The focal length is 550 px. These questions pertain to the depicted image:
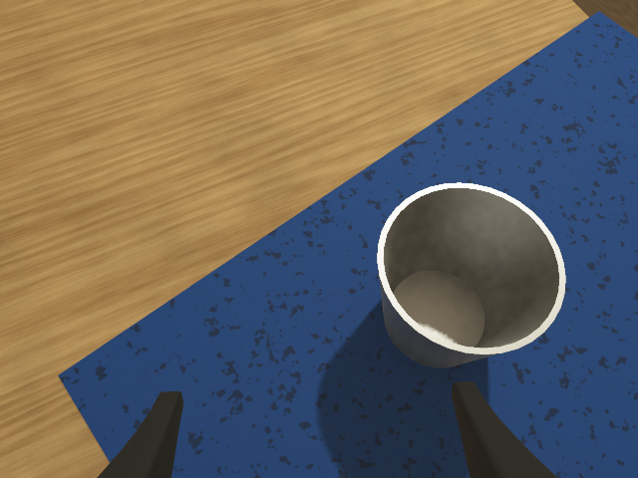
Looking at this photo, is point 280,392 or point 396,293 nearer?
point 280,392

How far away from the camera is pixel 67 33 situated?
1.446 feet

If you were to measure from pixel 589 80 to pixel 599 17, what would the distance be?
75 mm

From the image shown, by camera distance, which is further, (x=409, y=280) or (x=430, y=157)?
(x=430, y=157)

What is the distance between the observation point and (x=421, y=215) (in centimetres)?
30.1

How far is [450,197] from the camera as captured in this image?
296mm

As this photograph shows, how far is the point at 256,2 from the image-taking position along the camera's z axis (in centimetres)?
46.4

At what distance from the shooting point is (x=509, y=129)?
40.9 cm

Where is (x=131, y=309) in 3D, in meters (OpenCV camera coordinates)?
(-0.115, 0.043, 0.337)

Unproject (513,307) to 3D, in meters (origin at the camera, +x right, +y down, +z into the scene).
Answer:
(0.107, 0.038, 0.305)

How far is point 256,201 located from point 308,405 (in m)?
0.140

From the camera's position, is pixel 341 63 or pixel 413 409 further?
pixel 341 63

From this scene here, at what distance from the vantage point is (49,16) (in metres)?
0.449

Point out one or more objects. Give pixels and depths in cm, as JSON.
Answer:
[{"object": "cup", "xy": [467, 275], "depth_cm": 34.3}]

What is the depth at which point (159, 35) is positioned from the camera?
0.443 meters

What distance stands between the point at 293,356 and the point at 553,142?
246 millimetres

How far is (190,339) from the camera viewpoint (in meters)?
0.330

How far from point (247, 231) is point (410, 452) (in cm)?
16.8
